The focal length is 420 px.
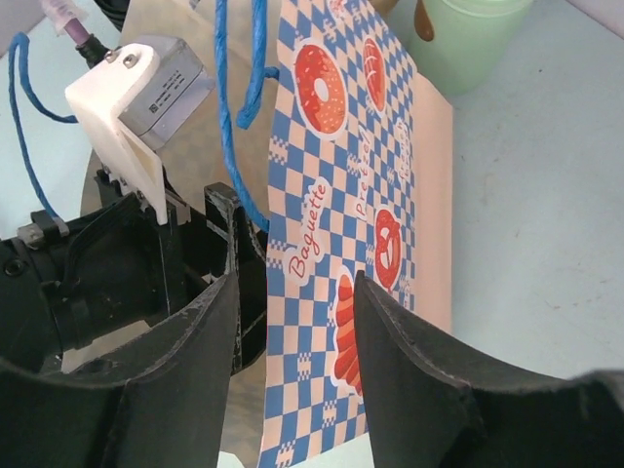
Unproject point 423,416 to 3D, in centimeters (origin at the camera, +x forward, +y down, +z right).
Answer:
(6.8, 2.9, 1.8)

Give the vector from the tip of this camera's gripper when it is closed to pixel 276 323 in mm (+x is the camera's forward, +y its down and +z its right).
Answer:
(19, 19, -8)

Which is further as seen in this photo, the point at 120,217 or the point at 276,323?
the point at 120,217

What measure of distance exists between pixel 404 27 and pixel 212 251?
457 mm

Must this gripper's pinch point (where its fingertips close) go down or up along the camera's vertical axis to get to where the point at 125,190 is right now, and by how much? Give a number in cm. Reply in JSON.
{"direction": "up", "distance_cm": 3.8}

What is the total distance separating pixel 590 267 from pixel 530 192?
103mm

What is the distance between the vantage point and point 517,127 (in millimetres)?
502

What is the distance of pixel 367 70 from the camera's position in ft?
0.846

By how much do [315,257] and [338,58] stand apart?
112 millimetres

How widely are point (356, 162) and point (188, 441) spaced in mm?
178

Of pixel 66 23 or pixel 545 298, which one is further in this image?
pixel 545 298

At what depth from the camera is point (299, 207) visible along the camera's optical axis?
18.4 centimetres

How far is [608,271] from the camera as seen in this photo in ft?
1.533

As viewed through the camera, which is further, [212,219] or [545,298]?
[545,298]

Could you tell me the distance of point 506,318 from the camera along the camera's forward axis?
1.520 feet

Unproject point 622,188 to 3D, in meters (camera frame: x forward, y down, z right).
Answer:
(0.483, -0.051, 0.352)

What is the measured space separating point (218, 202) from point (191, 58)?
0.196 feet

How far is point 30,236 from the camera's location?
0.175 m

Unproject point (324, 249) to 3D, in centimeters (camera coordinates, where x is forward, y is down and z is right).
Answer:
(19.8, 0.7, 0.6)

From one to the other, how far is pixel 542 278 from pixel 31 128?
0.655 metres

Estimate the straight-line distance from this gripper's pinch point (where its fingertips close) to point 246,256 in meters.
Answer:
0.056

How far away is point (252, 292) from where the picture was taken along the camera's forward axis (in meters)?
0.217

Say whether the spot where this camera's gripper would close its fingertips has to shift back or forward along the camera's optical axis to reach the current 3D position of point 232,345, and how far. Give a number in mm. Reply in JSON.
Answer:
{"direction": "back", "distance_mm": 18}

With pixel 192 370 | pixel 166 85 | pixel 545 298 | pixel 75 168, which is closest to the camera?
pixel 192 370

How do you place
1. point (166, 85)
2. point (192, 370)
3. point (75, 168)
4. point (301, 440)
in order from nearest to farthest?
1. point (192, 370)
2. point (166, 85)
3. point (301, 440)
4. point (75, 168)

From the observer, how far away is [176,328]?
93mm

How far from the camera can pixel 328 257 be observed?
20.1 cm
